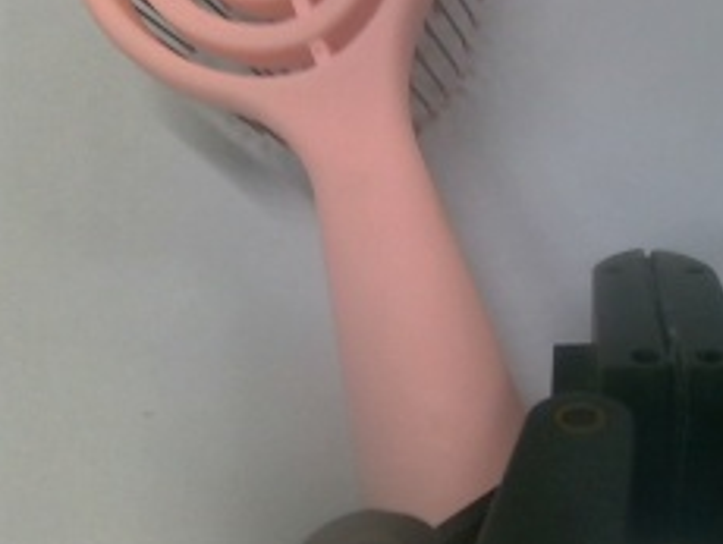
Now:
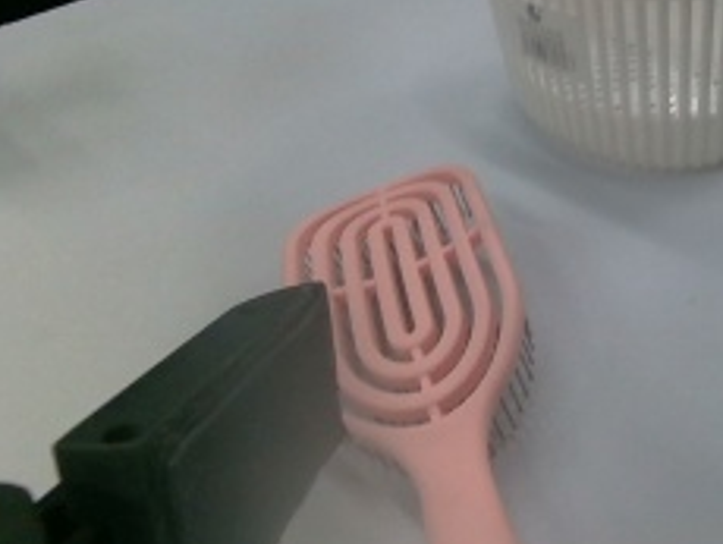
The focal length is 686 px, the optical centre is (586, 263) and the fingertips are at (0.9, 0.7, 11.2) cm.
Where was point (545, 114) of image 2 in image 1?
out of view
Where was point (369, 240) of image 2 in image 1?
out of view
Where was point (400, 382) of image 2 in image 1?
[262, 4]
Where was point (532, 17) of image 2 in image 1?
out of view
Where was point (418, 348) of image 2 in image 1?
out of view
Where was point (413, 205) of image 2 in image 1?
out of view
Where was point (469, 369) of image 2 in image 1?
out of view
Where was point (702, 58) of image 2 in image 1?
out of view
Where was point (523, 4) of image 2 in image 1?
out of view
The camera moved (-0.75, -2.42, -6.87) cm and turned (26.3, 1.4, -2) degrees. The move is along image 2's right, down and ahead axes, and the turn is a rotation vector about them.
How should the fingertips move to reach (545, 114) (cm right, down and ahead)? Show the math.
Match in image 1: out of view, so can't triangulate
Estimated depth ≈ 31.0 cm
Right of the camera = (x - centre x) × depth / focal length = (545 - 586) × 31.0 / 686 = -1.9 cm
Down from the camera = (y - centre y) × depth / focal length = (114 - 263) × 31.0 / 686 = -6.7 cm
Offset = (right, down, depth) - fingertips = (-1.9, -6.7, 31.0) - (0.9, 0.7, 11.2) = (-2.8, -7.4, 19.8) cm
If I closed now, would that point be between the fingertips? no
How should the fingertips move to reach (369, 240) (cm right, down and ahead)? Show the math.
Match in image 1: out of view, so can't triangulate
Estimated depth ≈ 23.8 cm
Right of the camera = (x - centre x) × depth / focal length = (369 - 586) × 23.8 / 686 = -7.5 cm
Down from the camera = (y - centre y) × depth / focal length = (240 - 263) × 23.8 / 686 = -0.8 cm
Offset = (right, down, depth) - fingertips = (-7.5, -0.8, 23.8) - (0.9, 0.7, 11.2) = (-8.4, -1.5, 12.6) cm
If I closed now, would that point be between the fingertips? no
